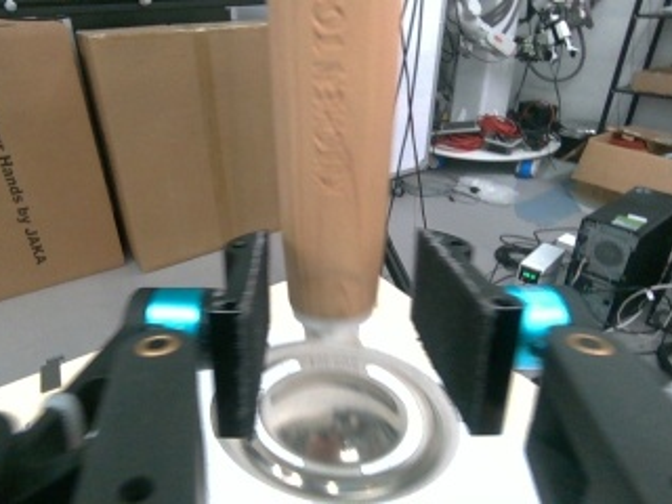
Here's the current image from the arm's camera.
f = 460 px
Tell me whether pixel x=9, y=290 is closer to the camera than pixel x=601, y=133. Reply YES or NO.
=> YES
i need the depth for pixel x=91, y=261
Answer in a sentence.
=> The depth of pixel x=91, y=261 is 169 cm.
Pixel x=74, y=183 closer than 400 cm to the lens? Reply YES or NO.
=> YES
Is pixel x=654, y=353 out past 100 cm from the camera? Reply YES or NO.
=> YES
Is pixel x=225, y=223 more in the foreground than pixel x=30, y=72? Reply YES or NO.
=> NO
